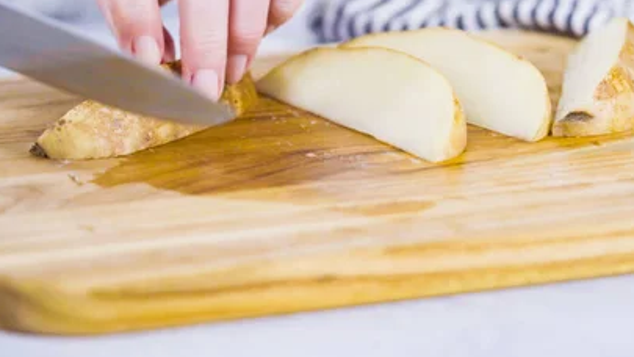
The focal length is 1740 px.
the knife blade near 44,50 distance from viewpoint - 0.657 metres
depth at the potato near 124,127 - 0.686 metres
longest extent of the potato near 124,127 - 0.092 metres
